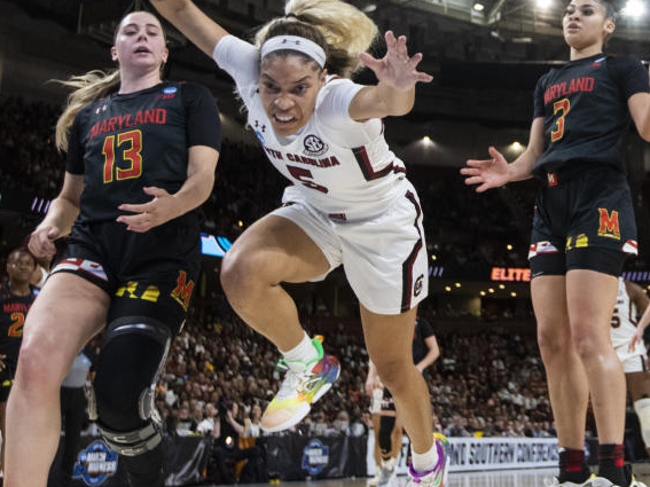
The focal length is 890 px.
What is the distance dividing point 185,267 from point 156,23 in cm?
107

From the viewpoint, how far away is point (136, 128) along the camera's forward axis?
143 inches

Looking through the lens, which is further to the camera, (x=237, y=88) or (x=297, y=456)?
(x=297, y=456)

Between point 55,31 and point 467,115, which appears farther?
point 467,115

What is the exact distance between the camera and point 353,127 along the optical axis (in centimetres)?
330

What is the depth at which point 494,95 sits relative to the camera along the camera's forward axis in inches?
1350

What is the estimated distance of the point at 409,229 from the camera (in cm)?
389

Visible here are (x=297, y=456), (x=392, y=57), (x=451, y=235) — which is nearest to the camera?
(x=392, y=57)

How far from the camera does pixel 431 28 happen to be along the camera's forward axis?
1153 inches

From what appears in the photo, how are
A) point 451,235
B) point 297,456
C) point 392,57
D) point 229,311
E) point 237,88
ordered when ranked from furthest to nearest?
point 451,235, point 229,311, point 297,456, point 237,88, point 392,57

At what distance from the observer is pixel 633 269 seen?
3300cm

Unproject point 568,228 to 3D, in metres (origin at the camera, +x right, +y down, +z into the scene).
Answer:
(1.17, -0.07, 4.20)

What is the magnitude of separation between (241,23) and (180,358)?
10754 millimetres

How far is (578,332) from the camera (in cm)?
404

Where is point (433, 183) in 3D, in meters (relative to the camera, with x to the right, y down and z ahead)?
(4.36, -2.38, 35.24)

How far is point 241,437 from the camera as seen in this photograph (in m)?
14.2

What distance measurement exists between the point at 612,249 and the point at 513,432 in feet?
62.1

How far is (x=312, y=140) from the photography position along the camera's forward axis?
3.44m

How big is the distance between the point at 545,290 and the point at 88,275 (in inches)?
83.9

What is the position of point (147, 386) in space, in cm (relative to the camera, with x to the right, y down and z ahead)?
(-65, 52, 328)

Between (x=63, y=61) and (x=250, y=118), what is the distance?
25.8m

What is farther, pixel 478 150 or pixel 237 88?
pixel 478 150

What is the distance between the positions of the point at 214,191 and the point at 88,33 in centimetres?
566
